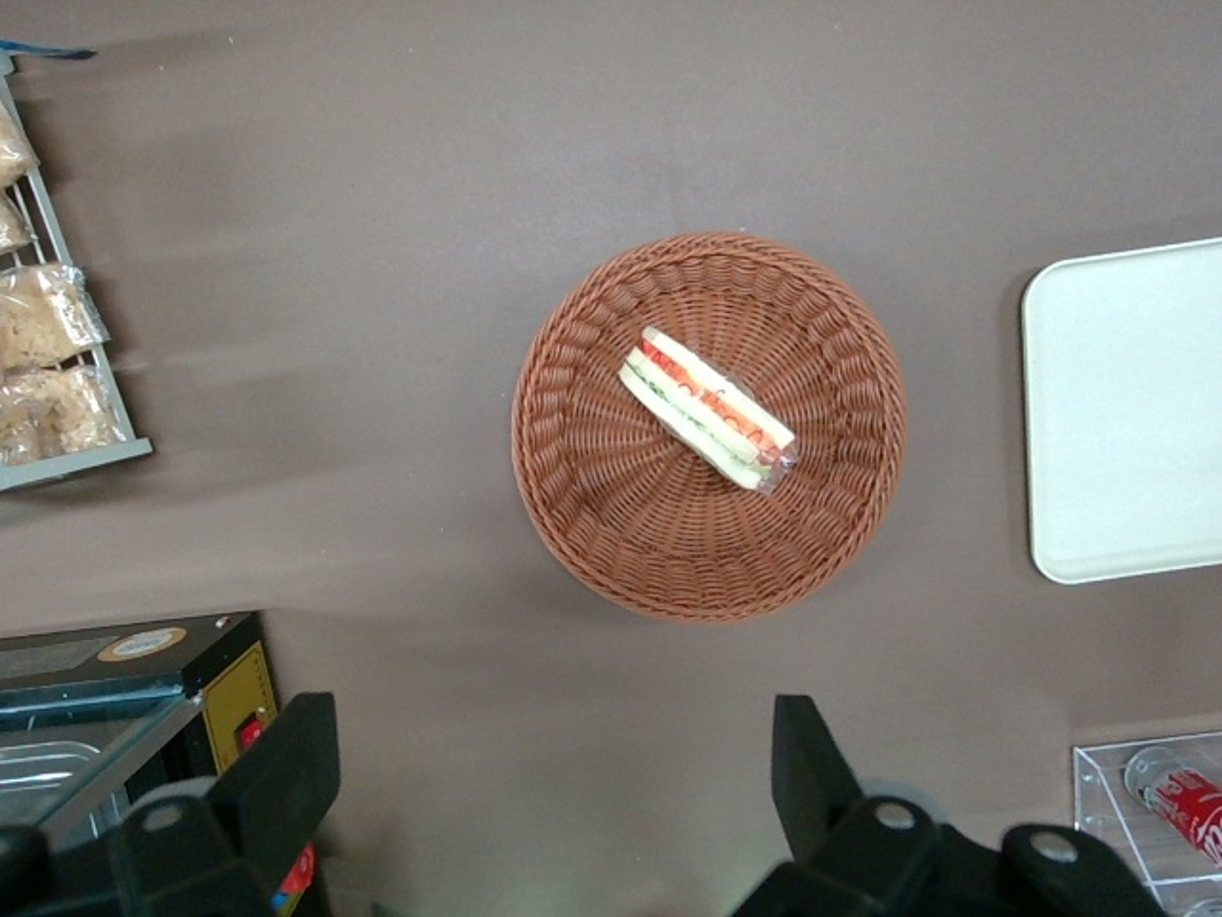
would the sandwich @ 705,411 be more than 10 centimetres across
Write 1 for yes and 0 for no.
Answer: 0
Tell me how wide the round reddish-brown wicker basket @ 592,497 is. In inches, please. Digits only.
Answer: 11
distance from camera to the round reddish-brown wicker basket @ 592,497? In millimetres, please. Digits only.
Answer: 600
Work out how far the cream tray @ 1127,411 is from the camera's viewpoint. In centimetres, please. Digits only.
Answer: 59
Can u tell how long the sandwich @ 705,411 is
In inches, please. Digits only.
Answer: 6
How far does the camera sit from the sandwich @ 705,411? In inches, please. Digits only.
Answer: 20
